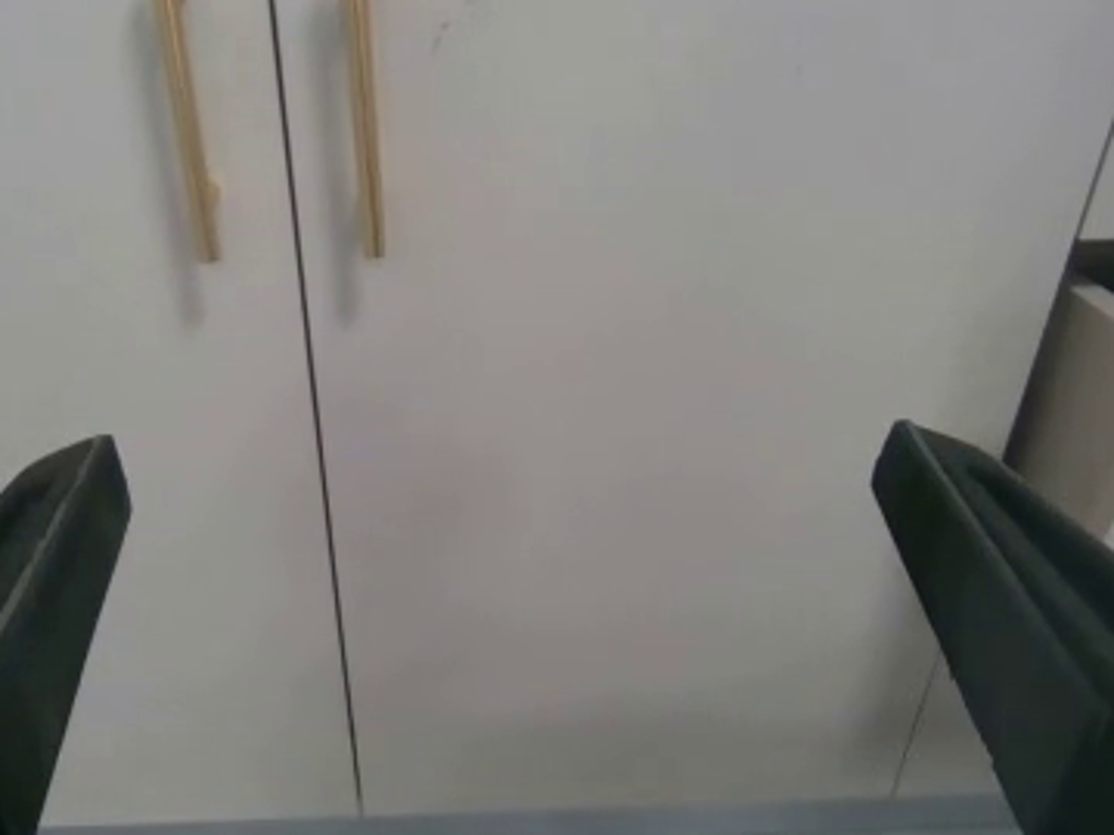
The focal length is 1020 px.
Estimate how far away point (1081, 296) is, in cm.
53.7
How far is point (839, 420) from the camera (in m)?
0.570
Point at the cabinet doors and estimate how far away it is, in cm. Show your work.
Position in the image: (687, 405)
Edges: (321, 375), (1025, 375)
Size in pixels = 1025 - 321 = 704 px
Actual size ≈ 38.7 cm
Depth = focal length * actual size / size in pixels = 1020 * 38.7 / 704 = 56.1 cm
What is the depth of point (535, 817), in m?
0.812
